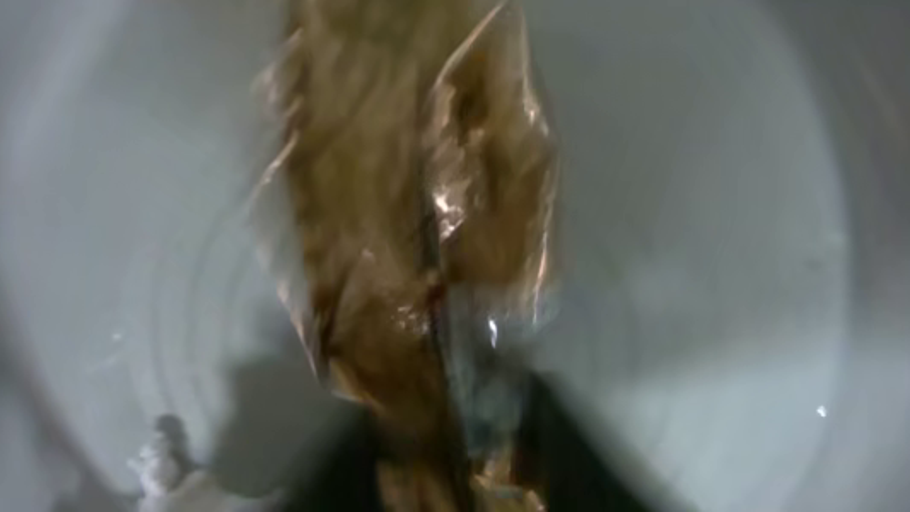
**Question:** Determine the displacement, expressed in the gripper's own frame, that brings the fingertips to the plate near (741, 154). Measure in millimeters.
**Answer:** Right 45 millimeters, then up 40 millimeters, then forward 14 millimeters.

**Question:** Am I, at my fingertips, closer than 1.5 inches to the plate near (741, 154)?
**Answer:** No.

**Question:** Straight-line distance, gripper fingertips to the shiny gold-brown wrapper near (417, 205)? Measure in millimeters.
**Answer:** 35 millimeters.

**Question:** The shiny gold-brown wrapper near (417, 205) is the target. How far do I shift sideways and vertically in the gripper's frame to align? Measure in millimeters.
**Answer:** Left 7 millimeters, then up 34 millimeters.

